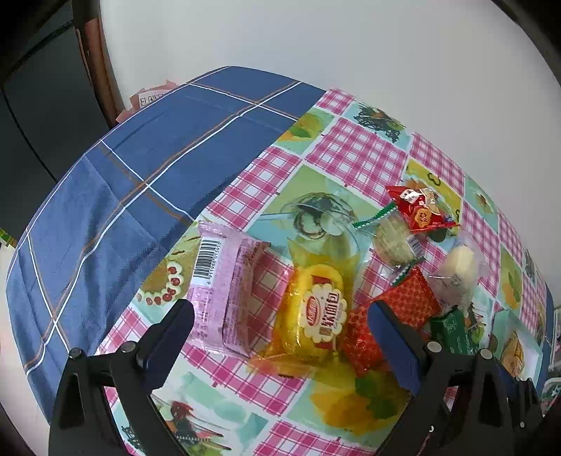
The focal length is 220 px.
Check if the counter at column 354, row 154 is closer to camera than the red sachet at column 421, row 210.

no

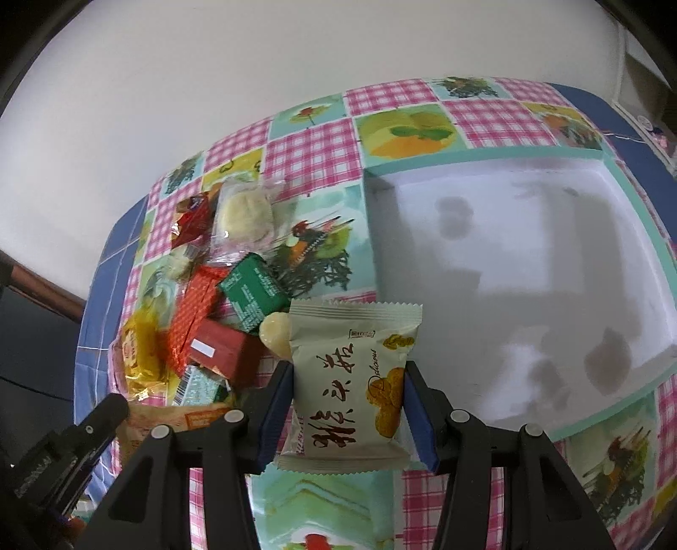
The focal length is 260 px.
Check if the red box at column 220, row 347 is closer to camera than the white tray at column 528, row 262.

no

